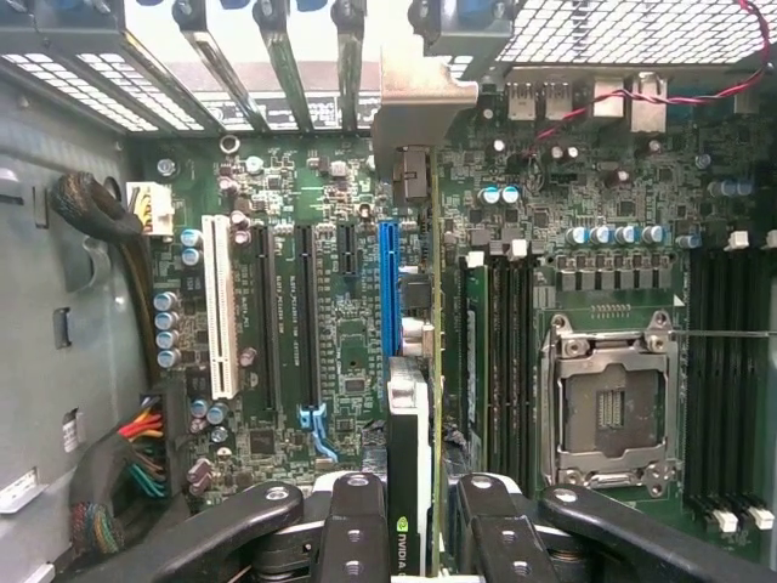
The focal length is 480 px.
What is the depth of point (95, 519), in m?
0.168
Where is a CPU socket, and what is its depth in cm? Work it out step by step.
Pixel: (608, 383)
Edges: (608, 333), (610, 488)
Size in pixels = √((610 - 608)² + (488 - 333)²) = 155 px
True size ≈ 8.4 cm
Distance from the camera = focal length · true size / size in pixels = 480 · 8.4 / 155 = 26.0 cm
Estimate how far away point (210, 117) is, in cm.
20.2
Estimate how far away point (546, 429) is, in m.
0.249
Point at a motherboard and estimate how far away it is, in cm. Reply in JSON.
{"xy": [595, 243], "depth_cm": 24.3}
